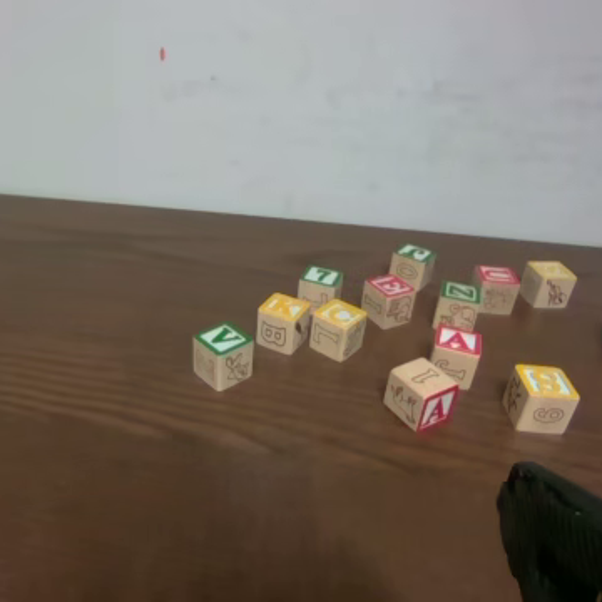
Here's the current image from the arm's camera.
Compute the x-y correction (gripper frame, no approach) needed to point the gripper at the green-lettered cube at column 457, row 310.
Go 17.6 cm right and 11.8 cm down.

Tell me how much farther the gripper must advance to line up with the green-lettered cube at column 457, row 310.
About 30.3 cm.

